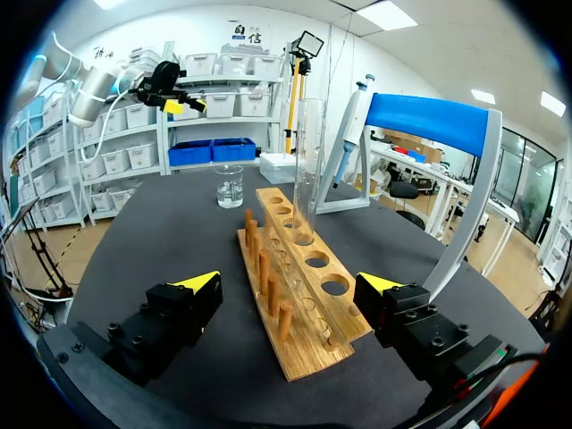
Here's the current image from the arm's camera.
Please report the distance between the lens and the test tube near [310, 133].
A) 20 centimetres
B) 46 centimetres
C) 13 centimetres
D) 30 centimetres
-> C) 13 centimetres
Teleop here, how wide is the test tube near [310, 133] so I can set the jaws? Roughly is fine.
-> 2 centimetres.
